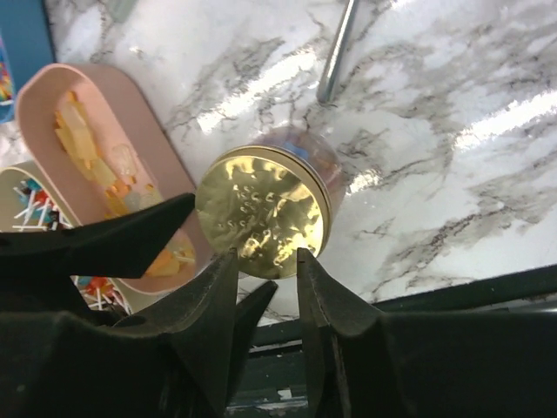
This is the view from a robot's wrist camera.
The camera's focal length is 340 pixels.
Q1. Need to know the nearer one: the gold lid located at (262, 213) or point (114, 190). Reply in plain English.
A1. The gold lid located at (262, 213), it seems.

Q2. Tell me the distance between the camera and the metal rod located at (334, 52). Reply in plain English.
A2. I'd say 19.3 centimetres.

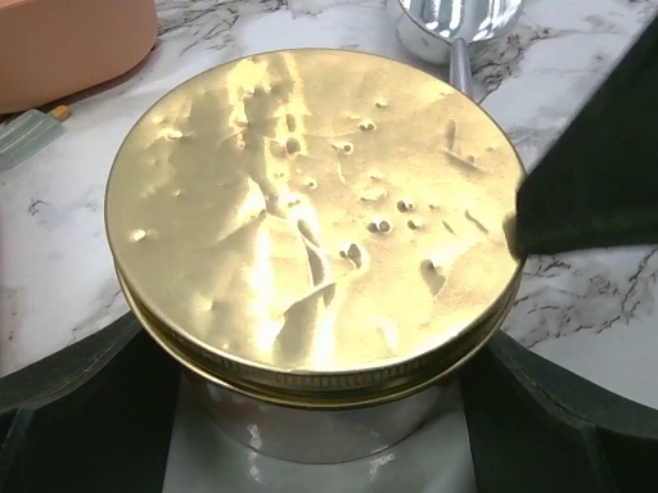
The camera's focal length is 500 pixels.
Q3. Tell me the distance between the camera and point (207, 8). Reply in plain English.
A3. I'd say 25.7 centimetres.

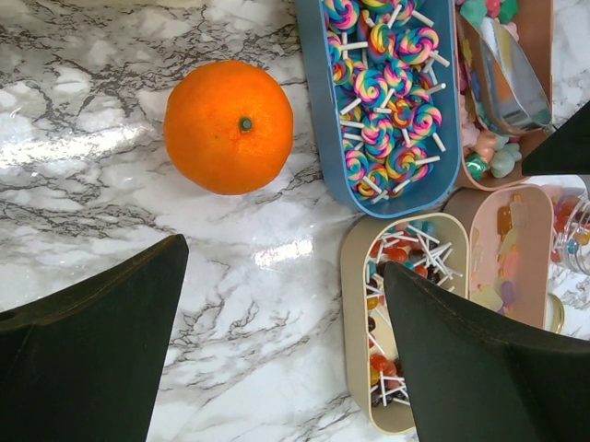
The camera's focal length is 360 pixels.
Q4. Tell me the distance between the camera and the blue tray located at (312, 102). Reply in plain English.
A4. I'd say 25.7 centimetres.

